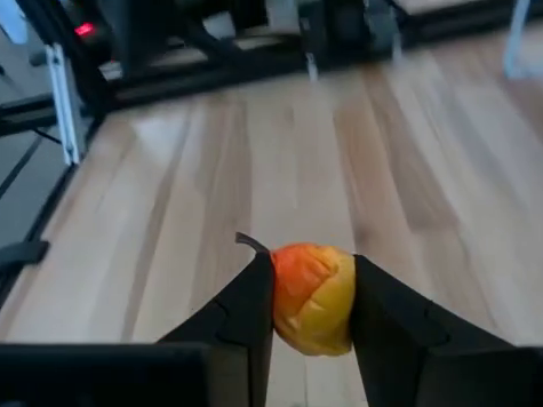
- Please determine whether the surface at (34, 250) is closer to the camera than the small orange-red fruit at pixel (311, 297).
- No.
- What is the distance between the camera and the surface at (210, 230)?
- It's 338 mm away.
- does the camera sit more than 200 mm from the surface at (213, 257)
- Yes.
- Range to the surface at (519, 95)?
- That's 365 mm.
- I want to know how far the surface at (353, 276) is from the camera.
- About 91 mm from the camera.
